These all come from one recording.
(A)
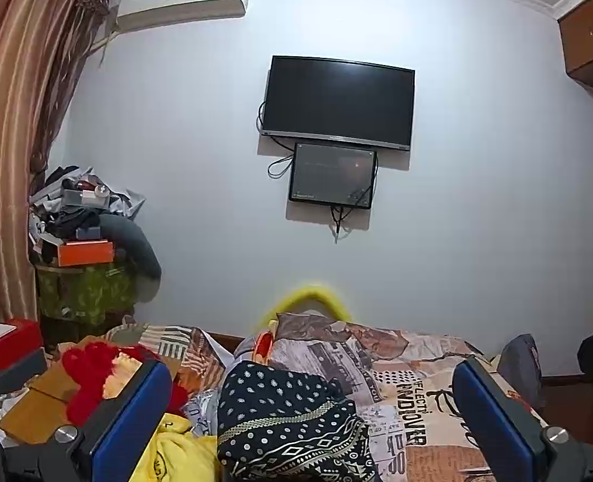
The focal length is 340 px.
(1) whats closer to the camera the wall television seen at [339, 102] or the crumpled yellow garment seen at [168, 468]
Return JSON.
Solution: {"result": "crumpled yellow garment"}
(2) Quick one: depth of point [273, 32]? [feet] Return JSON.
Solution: {"result_ft": 5.2}
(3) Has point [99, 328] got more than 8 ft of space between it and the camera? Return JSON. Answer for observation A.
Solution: {"result": false}
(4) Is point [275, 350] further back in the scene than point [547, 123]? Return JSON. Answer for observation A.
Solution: {"result": false}
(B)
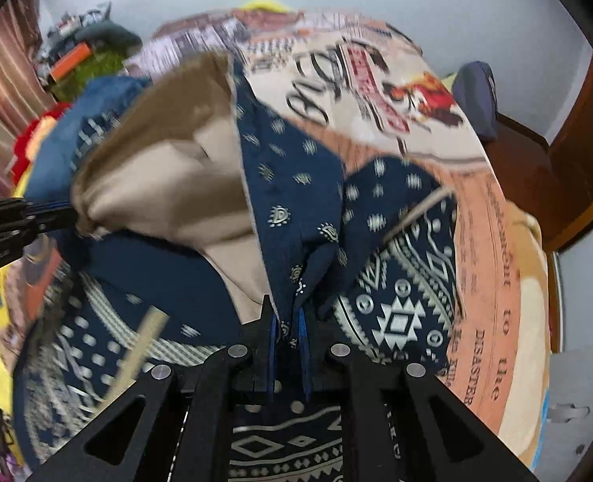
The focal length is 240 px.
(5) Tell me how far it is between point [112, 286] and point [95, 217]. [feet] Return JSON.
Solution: {"result_ft": 0.2}
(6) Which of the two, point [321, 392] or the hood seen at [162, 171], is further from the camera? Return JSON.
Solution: {"result": "hood seen at [162, 171]"}
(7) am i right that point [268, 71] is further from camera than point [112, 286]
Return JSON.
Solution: {"result": true}
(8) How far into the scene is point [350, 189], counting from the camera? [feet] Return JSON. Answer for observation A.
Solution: {"result_ft": 5.2}
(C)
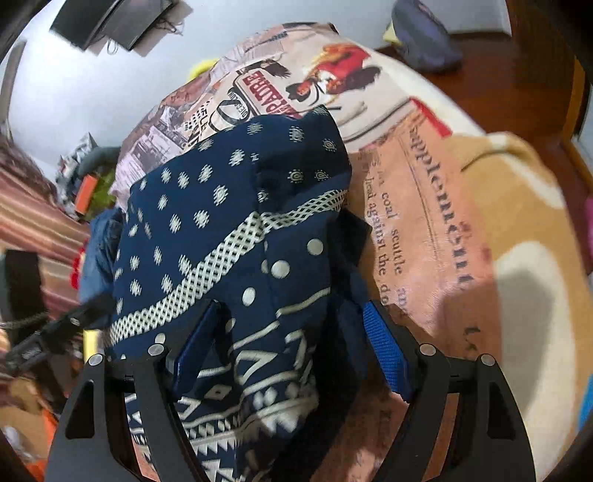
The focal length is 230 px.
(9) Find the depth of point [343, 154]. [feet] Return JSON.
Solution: {"result_ft": 0.5}
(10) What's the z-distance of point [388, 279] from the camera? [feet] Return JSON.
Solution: {"result_ft": 0.4}
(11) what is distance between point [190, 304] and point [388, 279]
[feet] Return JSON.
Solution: {"result_ft": 0.4}
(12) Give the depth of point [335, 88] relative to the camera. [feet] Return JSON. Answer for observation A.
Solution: {"result_ft": 5.0}
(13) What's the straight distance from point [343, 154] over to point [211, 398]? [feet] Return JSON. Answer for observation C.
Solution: {"result_ft": 0.6}
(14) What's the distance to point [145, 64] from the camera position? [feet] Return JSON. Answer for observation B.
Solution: {"result_ft": 1.2}
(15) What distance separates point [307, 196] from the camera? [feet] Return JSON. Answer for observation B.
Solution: {"result_ft": 0.4}
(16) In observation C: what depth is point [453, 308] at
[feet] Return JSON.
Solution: {"result_ft": 0.3}
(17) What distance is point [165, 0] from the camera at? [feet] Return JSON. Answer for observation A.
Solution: {"result_ft": 4.8}
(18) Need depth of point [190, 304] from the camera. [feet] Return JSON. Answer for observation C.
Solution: {"result_ft": 0.4}
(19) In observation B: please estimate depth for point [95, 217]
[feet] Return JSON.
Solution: {"result_ft": 0.5}
